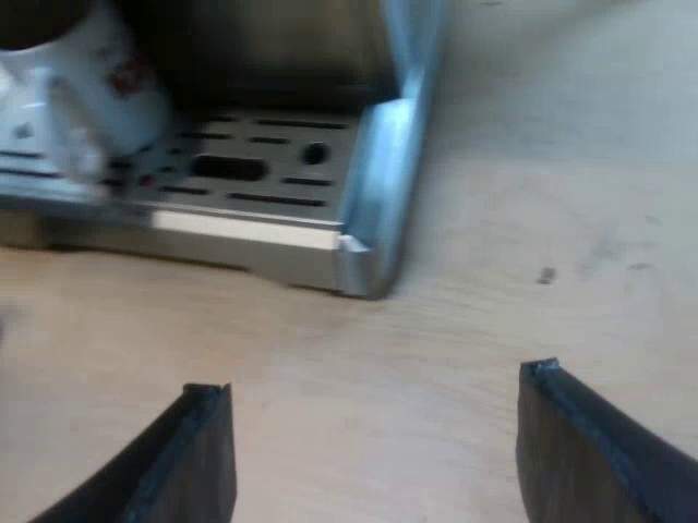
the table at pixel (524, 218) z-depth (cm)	44.2
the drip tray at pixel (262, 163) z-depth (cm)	43.2
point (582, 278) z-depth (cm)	41.3
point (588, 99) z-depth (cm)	48.5
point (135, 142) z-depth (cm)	44.8
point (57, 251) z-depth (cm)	49.4
